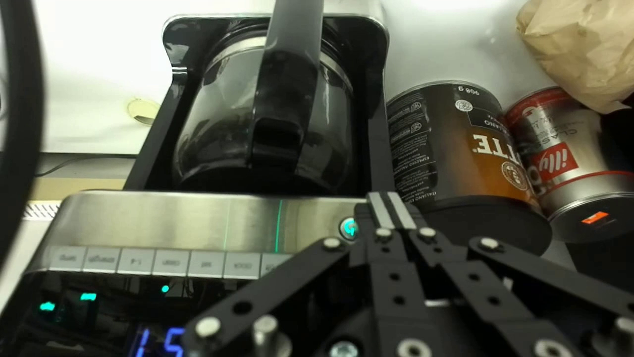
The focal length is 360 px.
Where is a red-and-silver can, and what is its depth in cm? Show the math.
Pixel: (577, 166)
Endpoints: (545, 90), (607, 238)
Span in pixels = √((607 - 545)² + (238 - 90)²) = 160 px
True span ≈ 16.5 cm
Depth = focal length · true span / span in pixels = 360 · 16.5 / 160 = 37.1 cm
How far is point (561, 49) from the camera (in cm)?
31.9
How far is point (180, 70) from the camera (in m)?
0.354
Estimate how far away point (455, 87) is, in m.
0.396
